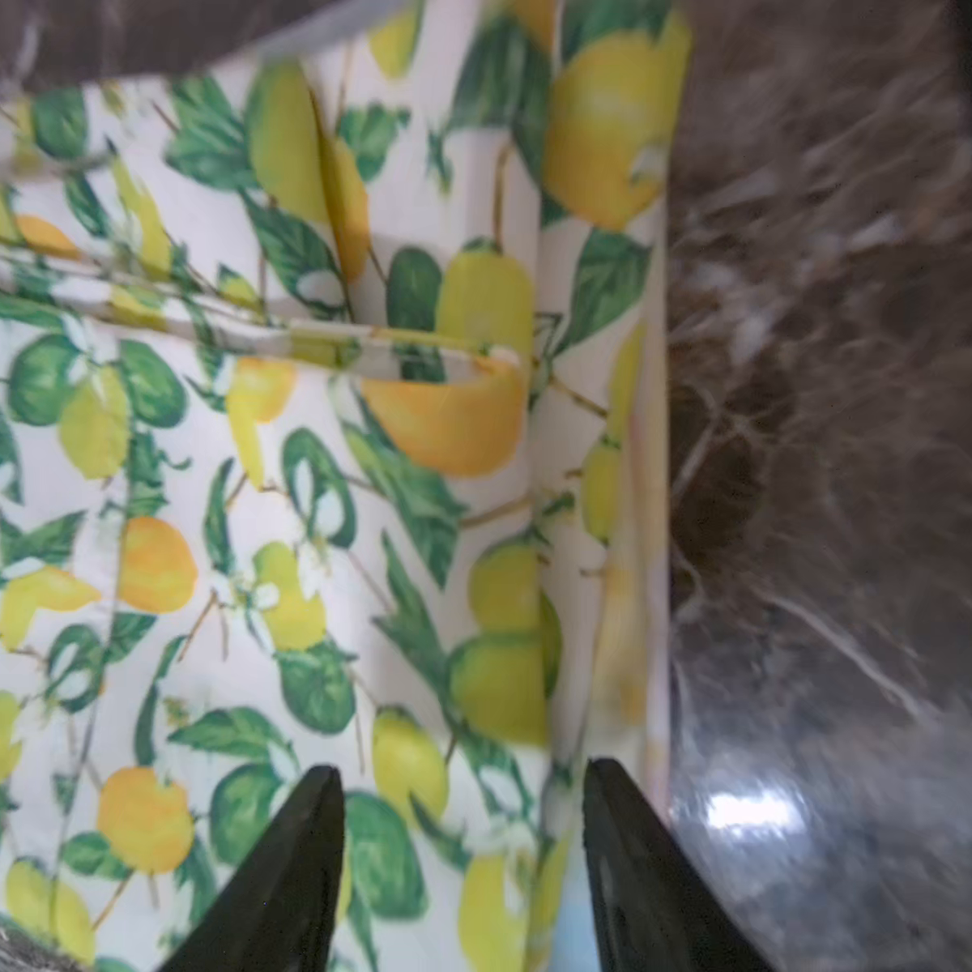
- How far is the folded lemon-print skirt seen at column 108, row 504 from my fingertips? [millimetres] Digits only.
= 97
